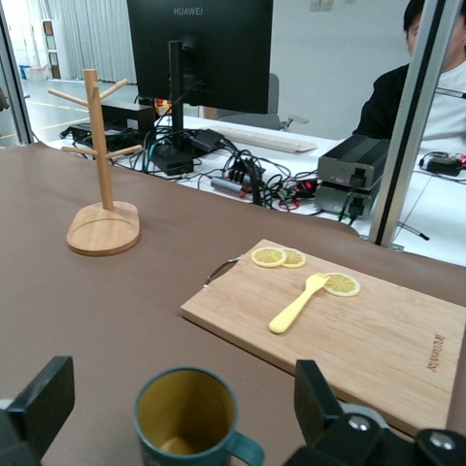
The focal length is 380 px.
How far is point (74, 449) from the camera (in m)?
0.364
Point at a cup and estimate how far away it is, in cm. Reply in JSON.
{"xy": [186, 427], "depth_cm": 36.7}
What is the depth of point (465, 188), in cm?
99.3
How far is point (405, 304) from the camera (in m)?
0.533
